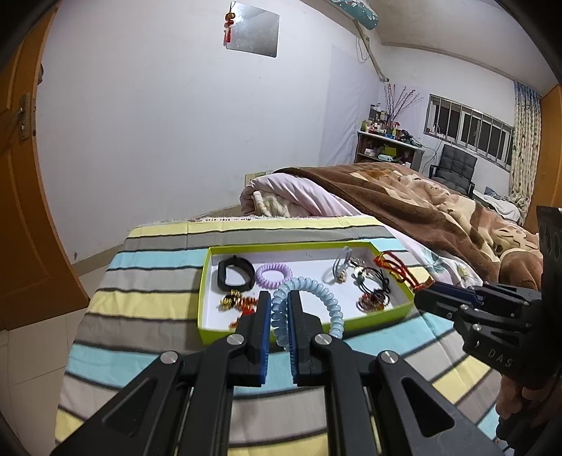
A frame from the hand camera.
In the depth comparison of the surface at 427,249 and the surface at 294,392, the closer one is the surface at 294,392.
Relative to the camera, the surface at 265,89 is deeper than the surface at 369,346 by 961 mm.
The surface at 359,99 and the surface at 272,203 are 2042 mm apart.
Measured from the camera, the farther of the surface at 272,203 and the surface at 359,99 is the surface at 359,99.
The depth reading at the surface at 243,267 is 319 mm.
